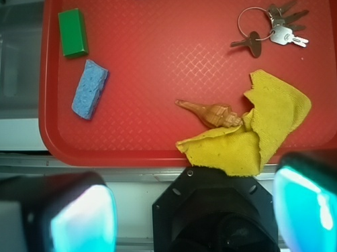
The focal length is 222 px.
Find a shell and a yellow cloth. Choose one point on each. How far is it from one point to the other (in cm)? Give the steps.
Shell: at (214, 114), depth: about 27.0 cm
Yellow cloth: at (262, 130), depth: about 26.0 cm
Difference in the image plane: about 5.8 cm
Depth difference = 27.0 - 26.0 = 1.0 cm
Straight-line distance = sqrt(difference in the image plane^2 + depth difference^2) = sqrt(5.8^2 + 1.0^2) = 5.9 cm
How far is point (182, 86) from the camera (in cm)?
29.0
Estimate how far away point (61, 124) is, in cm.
28.2
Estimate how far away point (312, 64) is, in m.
0.30
